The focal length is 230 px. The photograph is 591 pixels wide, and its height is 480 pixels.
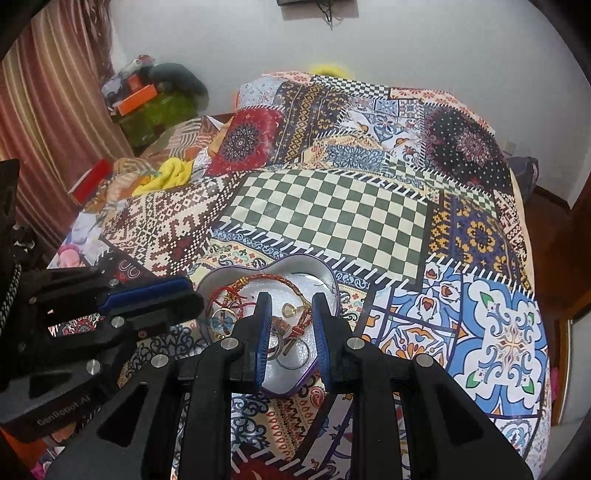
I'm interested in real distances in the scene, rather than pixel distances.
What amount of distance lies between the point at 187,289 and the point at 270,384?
72mm

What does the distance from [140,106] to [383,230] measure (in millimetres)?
1611

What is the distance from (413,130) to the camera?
437 millimetres

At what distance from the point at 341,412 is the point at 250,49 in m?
1.596

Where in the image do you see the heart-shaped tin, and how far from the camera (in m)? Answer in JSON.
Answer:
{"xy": [272, 284], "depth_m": 0.158}

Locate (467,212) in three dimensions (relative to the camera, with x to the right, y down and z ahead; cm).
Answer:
(20.9, -3.7, 20.3)

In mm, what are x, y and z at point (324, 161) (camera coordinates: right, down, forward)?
(63, -143, 372)

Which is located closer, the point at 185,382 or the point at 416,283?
the point at 185,382

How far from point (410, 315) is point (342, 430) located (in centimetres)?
10.2

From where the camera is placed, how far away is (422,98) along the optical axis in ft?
1.498

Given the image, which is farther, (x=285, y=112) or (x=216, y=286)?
(x=285, y=112)

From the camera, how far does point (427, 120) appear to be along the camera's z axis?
43.9 cm

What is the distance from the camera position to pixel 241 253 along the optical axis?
204mm

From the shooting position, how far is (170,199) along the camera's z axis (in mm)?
275

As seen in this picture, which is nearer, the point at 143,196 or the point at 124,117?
the point at 143,196

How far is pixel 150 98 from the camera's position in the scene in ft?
3.431

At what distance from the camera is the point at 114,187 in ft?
2.327

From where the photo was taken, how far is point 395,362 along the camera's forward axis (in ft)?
0.221
